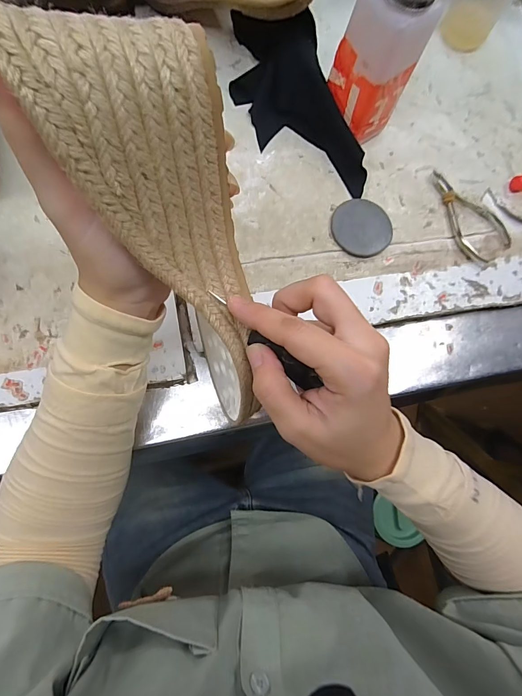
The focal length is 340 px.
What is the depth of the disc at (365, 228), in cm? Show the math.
Edges: (330, 228), (392, 228)
Actual size ≈ 5.9 cm
Apparent size = 392 − 330 = 62 px
Distance = focal length × actual size ÷ apparent size = 340 × 5.9 ÷ 62 = 32.4 cm
